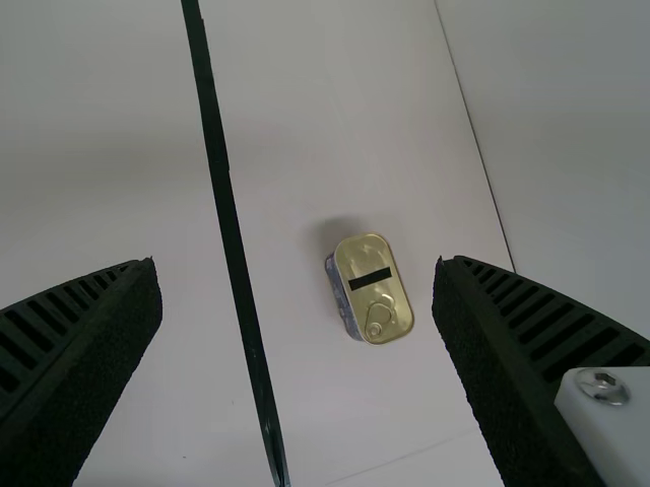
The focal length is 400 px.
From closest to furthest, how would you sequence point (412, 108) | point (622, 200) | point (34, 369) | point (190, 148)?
1. point (34, 369)
2. point (622, 200)
3. point (190, 148)
4. point (412, 108)

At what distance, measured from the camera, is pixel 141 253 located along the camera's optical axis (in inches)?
14.35

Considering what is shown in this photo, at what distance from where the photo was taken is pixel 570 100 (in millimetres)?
369

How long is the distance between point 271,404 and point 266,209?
0.19 m

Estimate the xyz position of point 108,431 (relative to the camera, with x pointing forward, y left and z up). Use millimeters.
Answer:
(328, 181, -157)

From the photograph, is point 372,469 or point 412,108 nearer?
point 372,469

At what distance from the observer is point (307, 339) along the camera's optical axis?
15.22 inches

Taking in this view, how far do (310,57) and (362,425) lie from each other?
399 mm

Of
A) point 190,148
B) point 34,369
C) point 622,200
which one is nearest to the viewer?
point 34,369

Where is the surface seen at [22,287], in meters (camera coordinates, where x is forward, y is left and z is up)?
(0.335, 0.257, -0.038)

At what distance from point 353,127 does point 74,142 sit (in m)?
0.28

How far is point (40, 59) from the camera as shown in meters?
0.38

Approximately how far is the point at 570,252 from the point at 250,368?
0.33 m

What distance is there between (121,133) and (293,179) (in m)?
0.17

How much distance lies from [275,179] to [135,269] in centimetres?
31.6

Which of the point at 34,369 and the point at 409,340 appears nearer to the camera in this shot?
the point at 34,369

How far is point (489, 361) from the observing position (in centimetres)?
7.9

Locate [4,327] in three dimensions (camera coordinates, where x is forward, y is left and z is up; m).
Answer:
(0.078, 0.063, -0.017)

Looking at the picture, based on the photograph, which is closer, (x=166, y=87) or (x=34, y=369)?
(x=34, y=369)

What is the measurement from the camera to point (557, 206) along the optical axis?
0.40 m

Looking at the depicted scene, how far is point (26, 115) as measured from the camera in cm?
36.5

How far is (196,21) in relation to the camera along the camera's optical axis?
0.43m

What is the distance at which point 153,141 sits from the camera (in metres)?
0.39
